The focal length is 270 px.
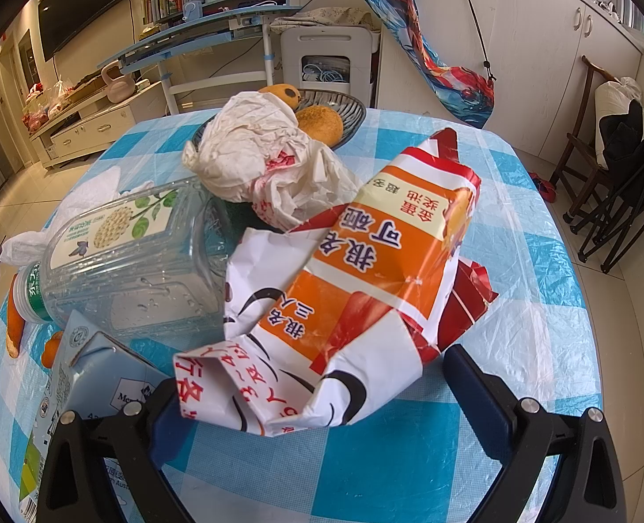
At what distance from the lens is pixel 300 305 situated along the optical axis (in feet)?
0.254

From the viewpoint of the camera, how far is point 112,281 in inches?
3.29

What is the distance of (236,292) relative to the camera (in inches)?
3.23

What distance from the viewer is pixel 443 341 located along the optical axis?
0.089m

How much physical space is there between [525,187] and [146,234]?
25.5cm

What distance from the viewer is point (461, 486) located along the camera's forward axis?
7.0 cm

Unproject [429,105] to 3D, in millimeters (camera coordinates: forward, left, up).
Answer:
(856, -401, 602)

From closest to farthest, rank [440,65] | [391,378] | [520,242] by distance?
[391,378] → [520,242] → [440,65]

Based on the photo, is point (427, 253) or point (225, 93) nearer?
point (427, 253)

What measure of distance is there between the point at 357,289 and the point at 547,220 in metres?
0.181

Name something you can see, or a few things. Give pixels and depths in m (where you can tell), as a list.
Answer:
- crumpled white wrapper (265,164): 0.105 m
- bottle (123,261): 0.082 m
- carton (84,389)

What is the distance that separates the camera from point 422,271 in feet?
0.284

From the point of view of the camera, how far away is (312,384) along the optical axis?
69 mm

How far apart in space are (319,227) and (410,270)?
33mm

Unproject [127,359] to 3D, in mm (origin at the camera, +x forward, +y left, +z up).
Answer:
(73, 68, -33)

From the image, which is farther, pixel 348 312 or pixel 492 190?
pixel 492 190

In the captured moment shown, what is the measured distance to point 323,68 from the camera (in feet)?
2.772

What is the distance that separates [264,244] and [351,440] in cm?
8.0
